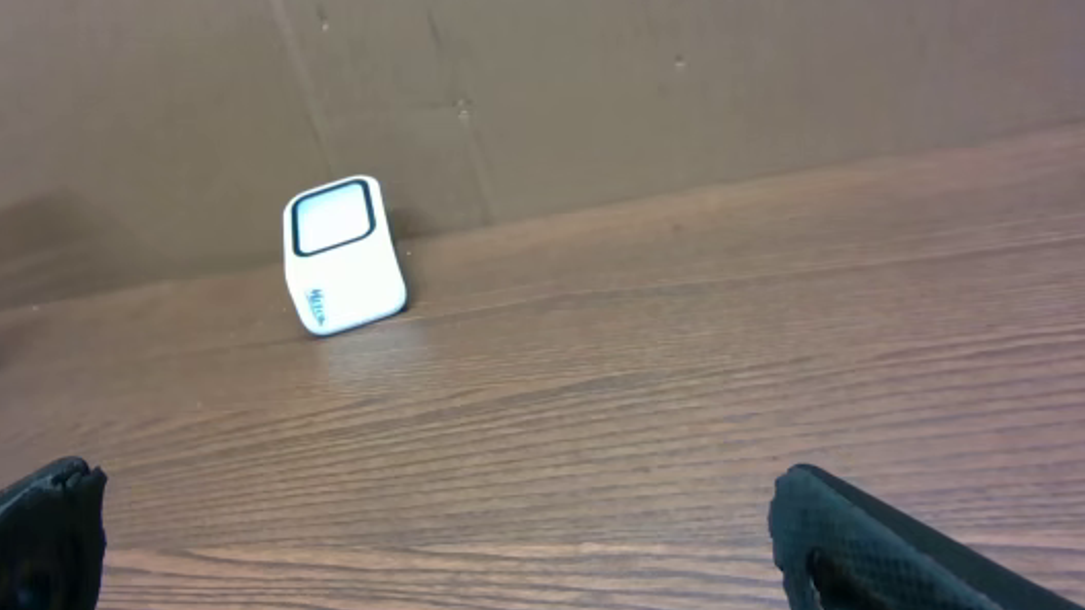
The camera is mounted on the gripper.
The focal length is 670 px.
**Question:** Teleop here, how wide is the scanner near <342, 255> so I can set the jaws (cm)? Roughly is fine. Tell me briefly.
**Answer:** The true width of the scanner near <342, 255> is 9 cm.

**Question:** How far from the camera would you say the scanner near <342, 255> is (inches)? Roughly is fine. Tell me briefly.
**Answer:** The distance between the lens and the scanner near <342, 255> is 21 in.

